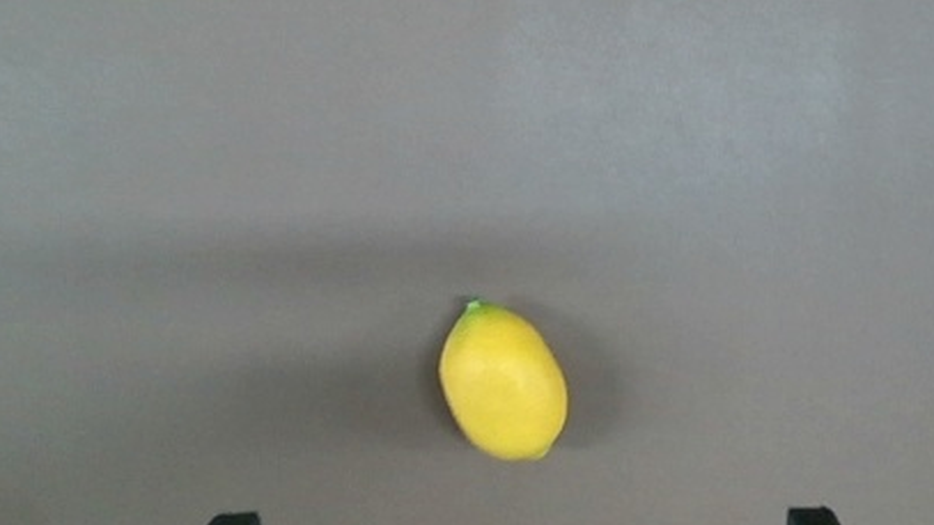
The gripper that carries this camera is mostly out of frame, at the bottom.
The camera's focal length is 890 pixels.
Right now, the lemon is 30.8 centimeters from the gripper tips.
